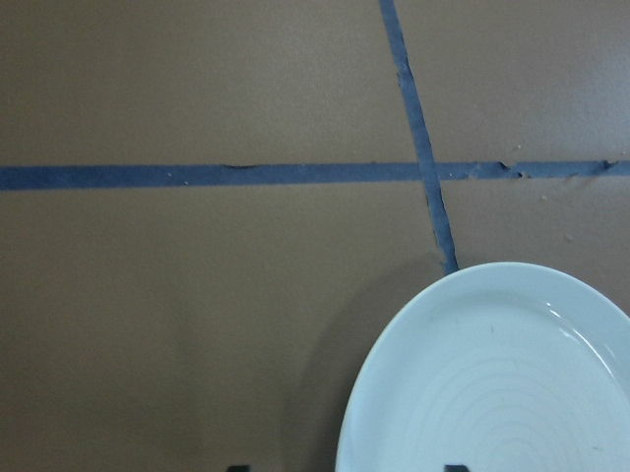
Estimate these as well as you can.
In three-dimensional space, how far apart are pixel (x=379, y=62) and pixel (x=128, y=289) in cm? Round it.
roughly 17 cm
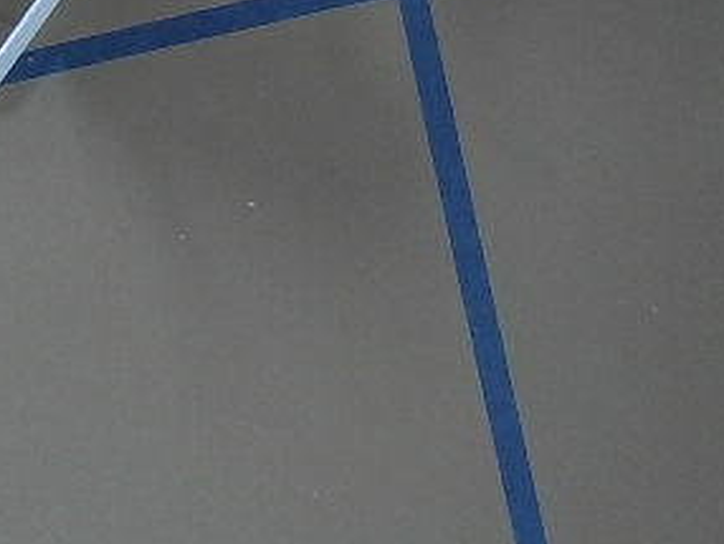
In three-dimensional space, how far apart are pixel (x=107, y=137) and pixel (x=656, y=438) in cm? Round it.
roughly 21 cm
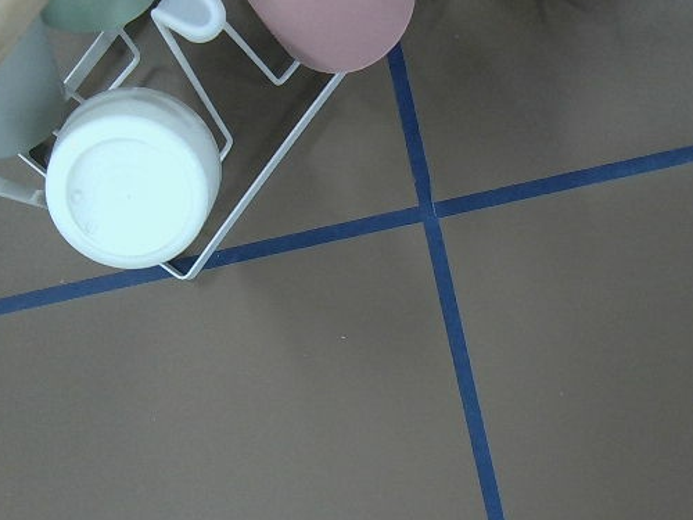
In three-dimensional space, how far apart are pixel (x=379, y=215) and pixel (x=399, y=398) in cm? Round it.
roughly 11 cm
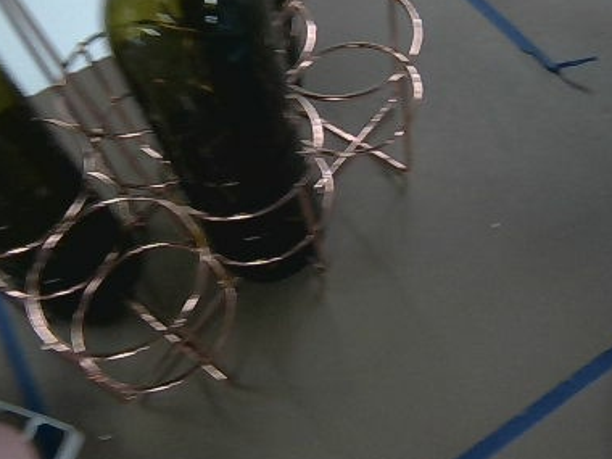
In three-dimensional space, how far apart are pixel (x=408, y=219) and pixel (x=493, y=231) in cm? Round it.
roughly 6 cm
